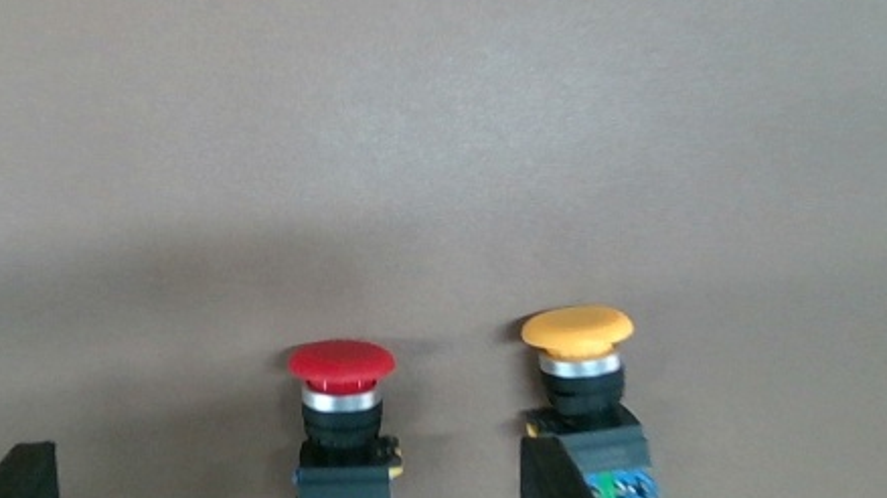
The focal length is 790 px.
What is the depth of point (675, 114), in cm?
30.3
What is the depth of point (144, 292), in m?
0.301
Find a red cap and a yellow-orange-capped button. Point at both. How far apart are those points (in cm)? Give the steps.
Red cap: at (339, 367), depth ≈ 27.4 cm
Yellow-orange-capped button: at (576, 330), depth ≈ 27.4 cm
Gap in the image plane ≈ 8.4 cm
Depth gap = 27.4 − 27.4 = 0.0 cm
Total distance = √(gap in the image plane² + depth gap²) = √(8.4² + 0.0²) = 8.4 cm
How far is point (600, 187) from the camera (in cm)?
30.2
